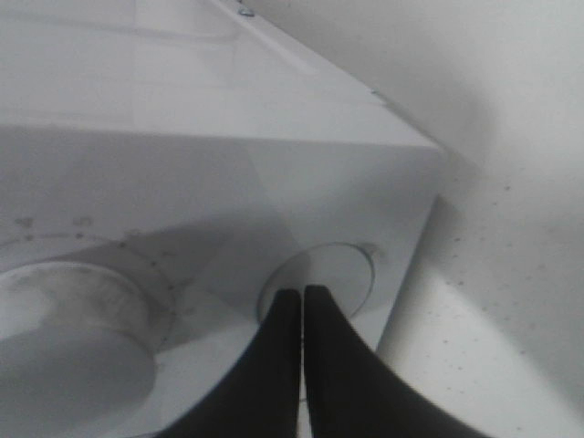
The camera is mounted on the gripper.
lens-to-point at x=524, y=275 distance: 11 cm
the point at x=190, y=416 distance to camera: 6 cm
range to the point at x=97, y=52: 11 cm
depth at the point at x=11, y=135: 7 cm
